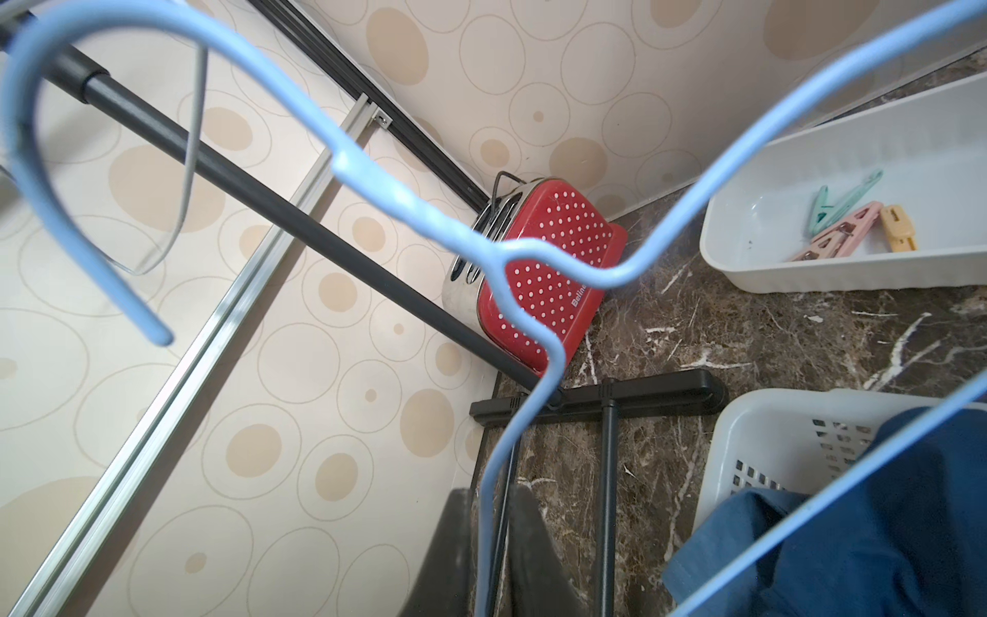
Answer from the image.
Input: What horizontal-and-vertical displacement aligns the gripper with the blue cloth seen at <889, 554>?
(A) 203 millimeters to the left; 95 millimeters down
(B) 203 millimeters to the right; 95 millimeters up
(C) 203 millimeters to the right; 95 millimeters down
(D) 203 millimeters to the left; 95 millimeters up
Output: C
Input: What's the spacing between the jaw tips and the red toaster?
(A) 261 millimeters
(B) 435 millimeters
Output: B
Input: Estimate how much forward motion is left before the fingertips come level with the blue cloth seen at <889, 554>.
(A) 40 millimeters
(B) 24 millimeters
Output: A
